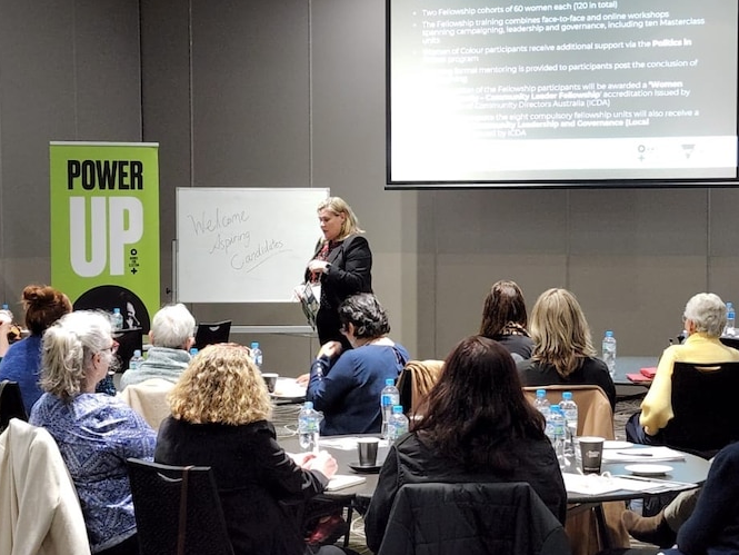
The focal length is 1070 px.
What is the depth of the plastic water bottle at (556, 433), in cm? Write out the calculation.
Edge pixels: (558, 404), (561, 470)
True size ≈ 22.3 cm
Size in pixels = √((561 − 558)² + (470 − 404)²) = 66 px
Distance from the camera = focal length × true size / size in pixels = 1070 × 22.3 / 66 = 361.5 cm
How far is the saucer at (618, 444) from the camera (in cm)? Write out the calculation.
Edge pixels: (602, 445), (634, 445)
True size ≈ 11.4 cm
Size in pixels = 634 − 602 = 32 px
Distance from the camera = focal length × true size / size in pixels = 1070 × 11.4 / 32 = 381.2 cm
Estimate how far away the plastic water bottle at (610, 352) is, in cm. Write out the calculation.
Edge pixels: (613, 332), (613, 380)
True size ≈ 33.6 cm
Size in pixels = 380 − 332 = 48 px
Distance from the camera = focal length × true size / size in pixels = 1070 × 33.6 / 48 = 749.0 cm
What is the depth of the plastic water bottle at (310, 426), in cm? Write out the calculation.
Edge pixels: (310, 401), (307, 451)
True size ≈ 18.0 cm
Size in pixels = √((310 − 307)² + (451 − 401)²) = 50 px
Distance from the camera = focal length × true size / size in pixels = 1070 × 18.0 / 50 = 385.2 cm
